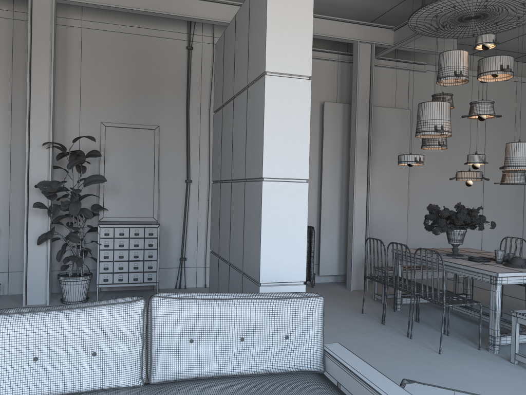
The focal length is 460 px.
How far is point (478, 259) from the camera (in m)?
5.11
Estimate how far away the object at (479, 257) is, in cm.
535.8
